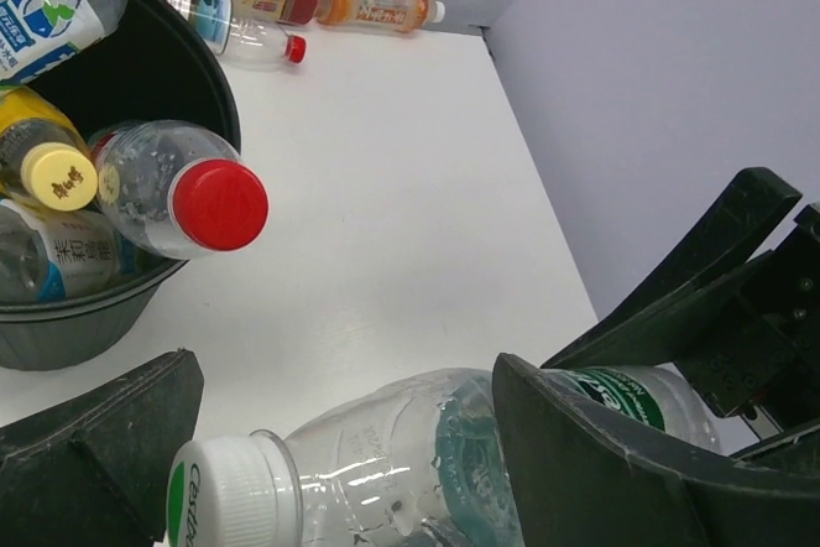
- The bin at pixel (144, 74) is the destination. Which way should the yellowish bottle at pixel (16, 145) be pushed: left or right?
A: right
B: left
- A
- The bin at pixel (144, 74) stays put while the yellowish bottle is moved to it. Is that move closer to the camera or farther from the camera?
A: closer
B: farther
- B
